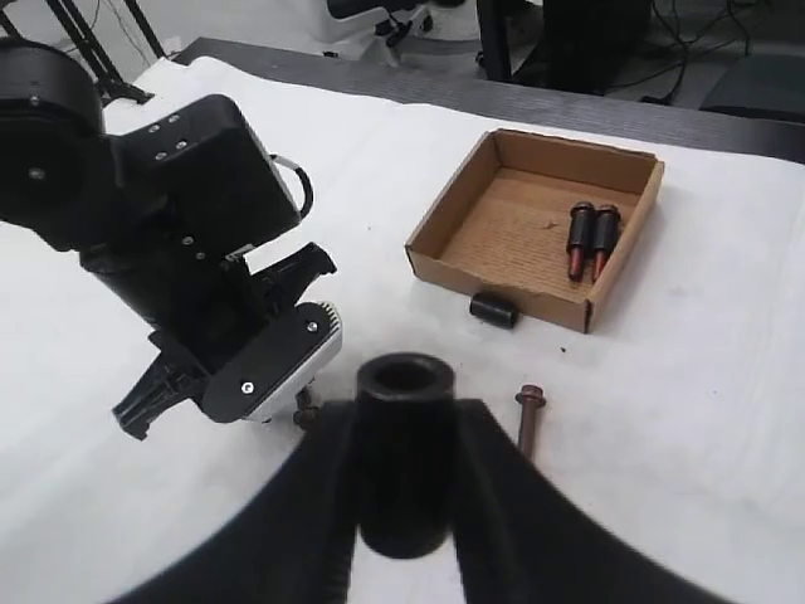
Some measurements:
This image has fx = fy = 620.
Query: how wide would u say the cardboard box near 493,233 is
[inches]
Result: roughly 6.2 in
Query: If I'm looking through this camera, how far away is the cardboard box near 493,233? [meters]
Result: The camera is 0.529 m from the cardboard box near 493,233.
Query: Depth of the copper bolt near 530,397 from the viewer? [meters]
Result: The copper bolt near 530,397 sits about 0.415 m away.
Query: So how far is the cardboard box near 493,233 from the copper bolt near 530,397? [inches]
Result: 6.5 in or so.
